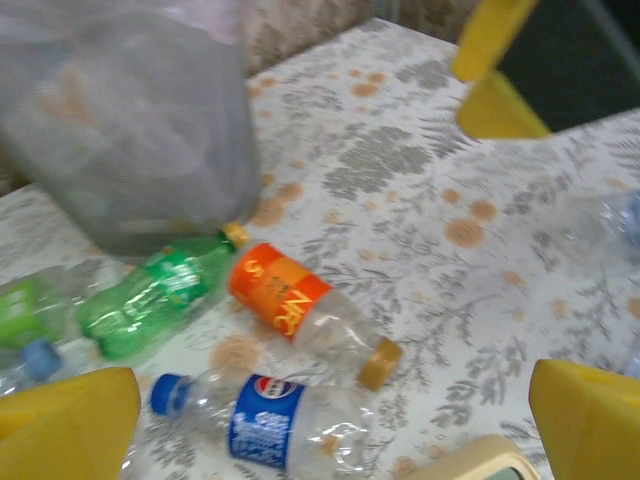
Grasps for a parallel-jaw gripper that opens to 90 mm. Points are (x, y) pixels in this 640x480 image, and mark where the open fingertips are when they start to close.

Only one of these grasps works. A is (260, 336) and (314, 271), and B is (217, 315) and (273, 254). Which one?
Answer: A

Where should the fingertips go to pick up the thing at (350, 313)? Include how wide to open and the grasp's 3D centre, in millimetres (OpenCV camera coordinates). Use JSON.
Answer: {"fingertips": [[284, 356], [340, 289]], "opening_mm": 75, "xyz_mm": [-8, 67, 321]}

